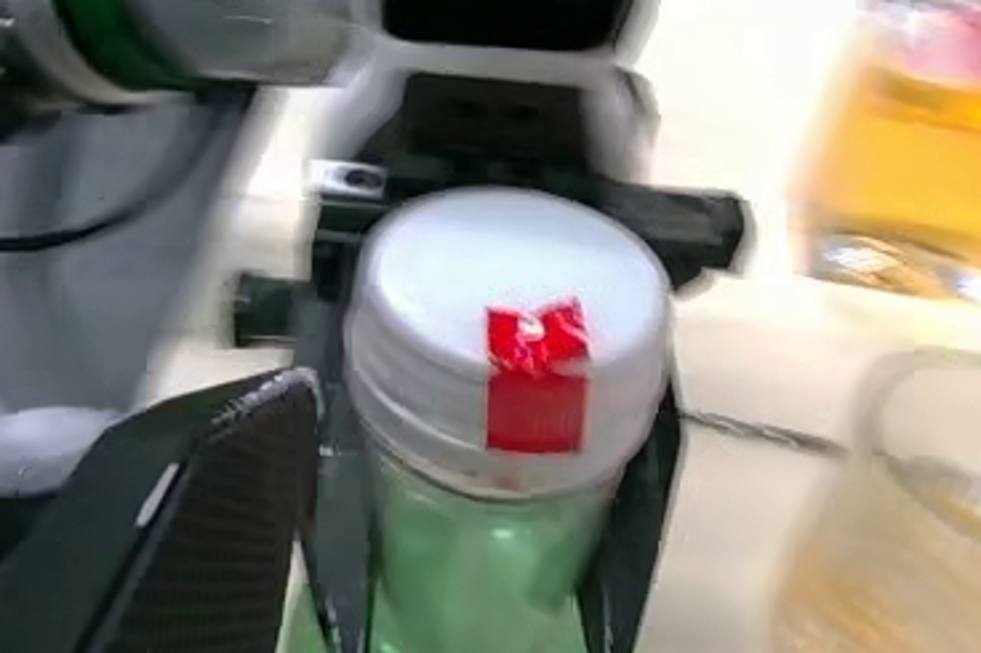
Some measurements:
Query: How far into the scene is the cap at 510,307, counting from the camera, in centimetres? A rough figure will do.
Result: 11 centimetres
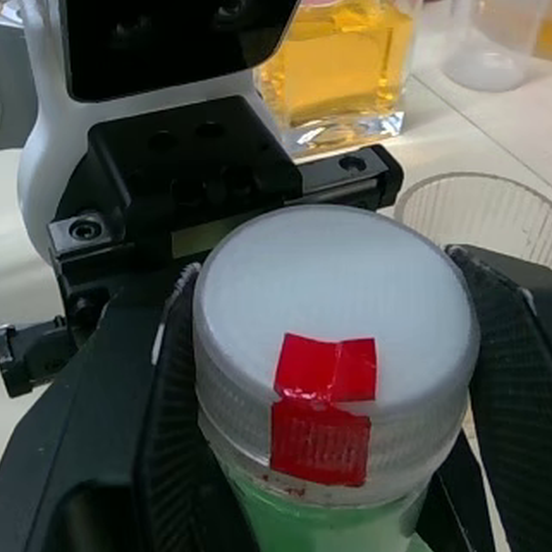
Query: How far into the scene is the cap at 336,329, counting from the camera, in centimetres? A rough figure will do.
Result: 8 centimetres
